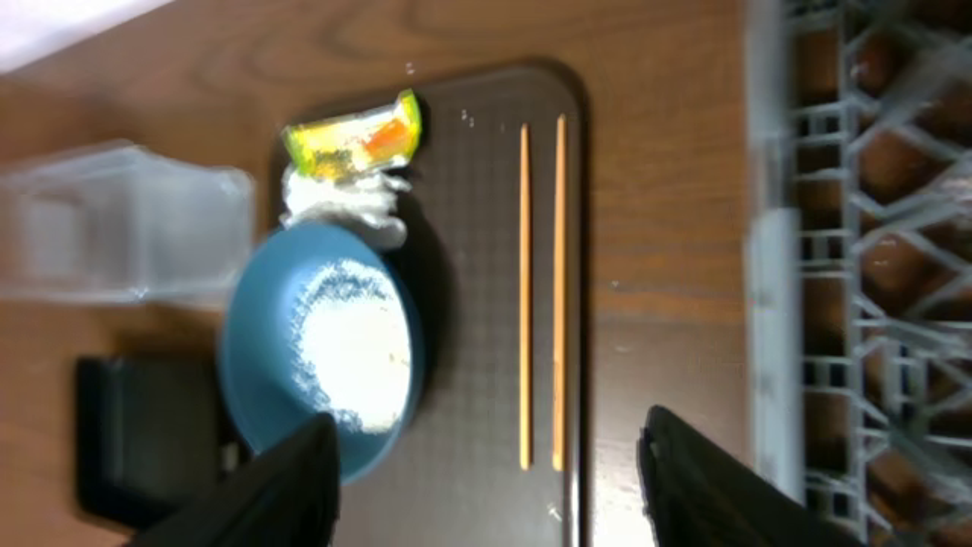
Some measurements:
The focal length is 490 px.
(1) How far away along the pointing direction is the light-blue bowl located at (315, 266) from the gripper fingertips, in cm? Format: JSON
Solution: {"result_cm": 32.5}
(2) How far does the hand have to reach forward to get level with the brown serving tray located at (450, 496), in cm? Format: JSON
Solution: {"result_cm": 20.0}
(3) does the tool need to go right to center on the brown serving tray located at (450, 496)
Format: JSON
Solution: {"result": false}
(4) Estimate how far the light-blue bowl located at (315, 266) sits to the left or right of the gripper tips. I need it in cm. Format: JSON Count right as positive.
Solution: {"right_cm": -14.9}
